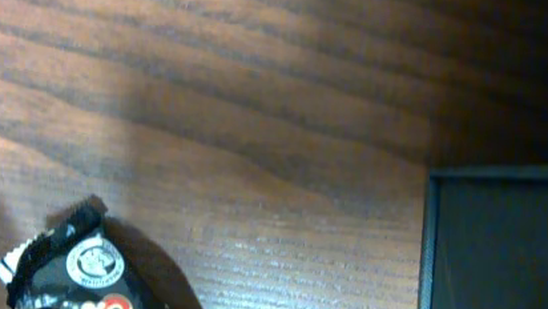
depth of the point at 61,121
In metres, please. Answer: Roughly 0.135 m
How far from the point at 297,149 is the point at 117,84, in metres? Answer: Roughly 0.060 m
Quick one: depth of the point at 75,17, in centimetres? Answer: Roughly 13.6 cm
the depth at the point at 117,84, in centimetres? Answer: Roughly 13.6 cm
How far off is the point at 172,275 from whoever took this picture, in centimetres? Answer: Roughly 13.6 cm
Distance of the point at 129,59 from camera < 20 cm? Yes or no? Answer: Yes
